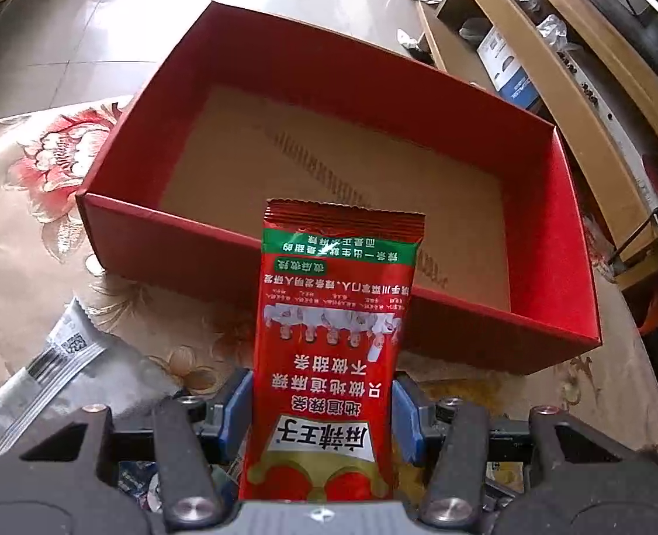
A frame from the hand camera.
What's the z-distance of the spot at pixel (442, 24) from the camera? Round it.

32 inches

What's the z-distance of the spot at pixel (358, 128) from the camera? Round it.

13 inches

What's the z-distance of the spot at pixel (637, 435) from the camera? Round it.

11 inches

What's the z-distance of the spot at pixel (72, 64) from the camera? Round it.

25 inches

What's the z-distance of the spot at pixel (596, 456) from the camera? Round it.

3 inches

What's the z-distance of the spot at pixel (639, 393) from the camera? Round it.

12 inches

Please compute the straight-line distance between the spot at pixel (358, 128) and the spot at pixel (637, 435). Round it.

14 inches

